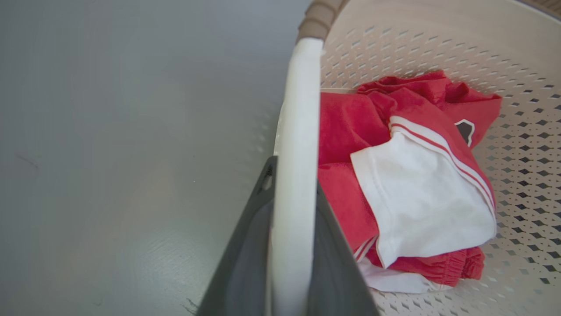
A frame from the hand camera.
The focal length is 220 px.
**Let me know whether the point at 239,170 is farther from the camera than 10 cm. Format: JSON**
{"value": true}

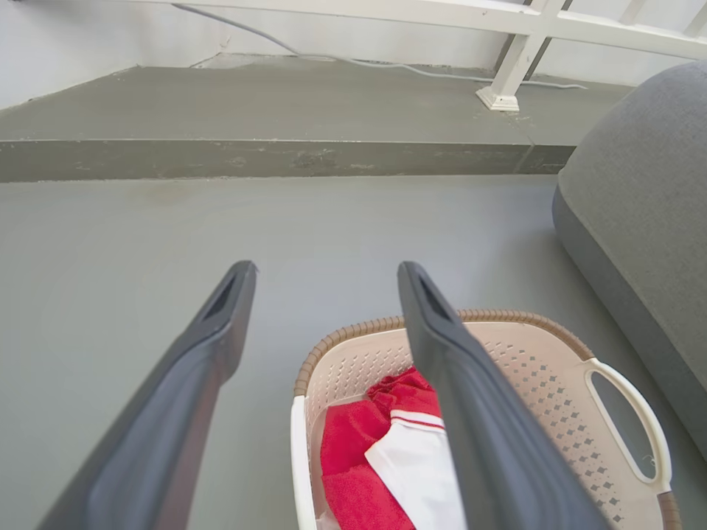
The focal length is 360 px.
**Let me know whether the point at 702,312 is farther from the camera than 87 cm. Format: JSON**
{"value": false}

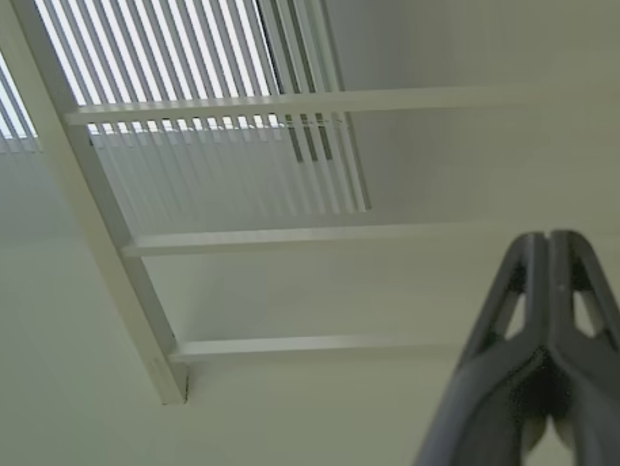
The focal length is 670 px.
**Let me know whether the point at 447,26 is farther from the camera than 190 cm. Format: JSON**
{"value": false}

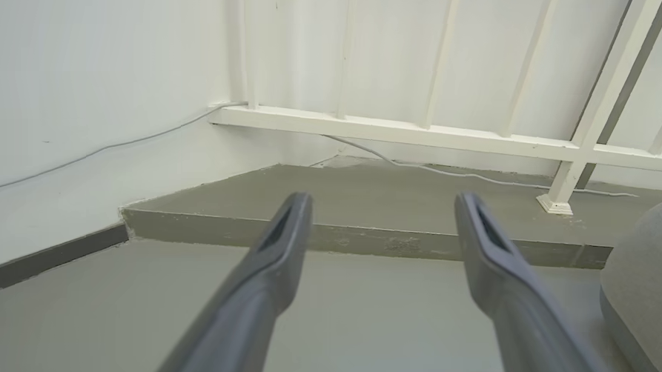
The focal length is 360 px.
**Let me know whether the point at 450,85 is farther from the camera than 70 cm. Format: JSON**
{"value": true}

